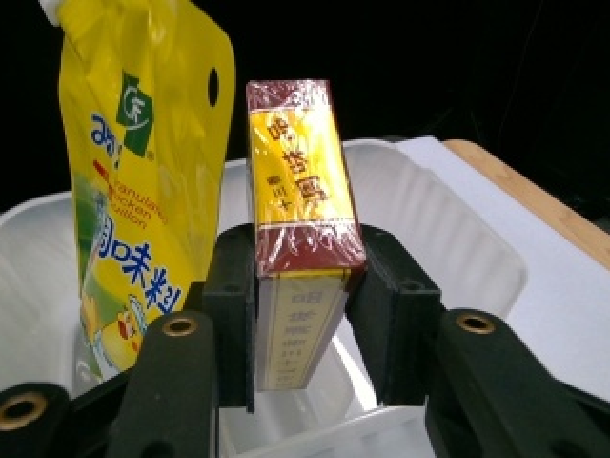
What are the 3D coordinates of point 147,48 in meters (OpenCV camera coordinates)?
(-0.045, -0.051, 0.114)

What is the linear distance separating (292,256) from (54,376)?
21.6cm

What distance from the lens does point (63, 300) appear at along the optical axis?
250 millimetres

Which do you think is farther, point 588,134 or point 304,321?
point 588,134

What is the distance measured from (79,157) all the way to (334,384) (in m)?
0.185

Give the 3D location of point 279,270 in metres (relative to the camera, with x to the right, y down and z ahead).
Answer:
(-0.005, 0.008, 0.083)

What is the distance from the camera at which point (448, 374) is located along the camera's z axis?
0.066 m

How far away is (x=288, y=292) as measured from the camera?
8.9 centimetres

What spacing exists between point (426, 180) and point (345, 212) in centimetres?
17.3

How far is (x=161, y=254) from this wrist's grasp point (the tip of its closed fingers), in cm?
5.0

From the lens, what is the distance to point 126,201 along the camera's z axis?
5.32 inches

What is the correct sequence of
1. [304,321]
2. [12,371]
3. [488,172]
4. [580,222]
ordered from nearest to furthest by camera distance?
1. [304,321]
2. [12,371]
3. [580,222]
4. [488,172]

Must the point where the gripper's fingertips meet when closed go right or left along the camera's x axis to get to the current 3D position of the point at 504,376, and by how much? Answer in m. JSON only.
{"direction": "right", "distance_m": 0.028}

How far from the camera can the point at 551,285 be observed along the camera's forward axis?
30.8 cm

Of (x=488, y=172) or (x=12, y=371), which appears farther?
(x=488, y=172)

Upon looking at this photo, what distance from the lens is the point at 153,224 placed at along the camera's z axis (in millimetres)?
132

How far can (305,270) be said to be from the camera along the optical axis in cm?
8.4

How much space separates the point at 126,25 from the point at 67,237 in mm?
153

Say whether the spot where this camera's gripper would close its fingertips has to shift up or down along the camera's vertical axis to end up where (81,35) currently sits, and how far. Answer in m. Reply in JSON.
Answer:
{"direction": "up", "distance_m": 0.074}

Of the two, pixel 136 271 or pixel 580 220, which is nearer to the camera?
pixel 136 271

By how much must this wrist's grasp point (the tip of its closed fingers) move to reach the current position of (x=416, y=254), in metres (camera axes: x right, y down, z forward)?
(0.071, 0.010, 0.154)

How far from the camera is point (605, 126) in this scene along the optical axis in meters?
1.251

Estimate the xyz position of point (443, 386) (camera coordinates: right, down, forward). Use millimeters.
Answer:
(23, 26, 71)

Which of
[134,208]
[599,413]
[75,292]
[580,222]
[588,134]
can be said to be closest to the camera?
[599,413]

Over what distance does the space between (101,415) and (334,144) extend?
0.071 metres

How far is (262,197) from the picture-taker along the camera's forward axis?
9.0 centimetres
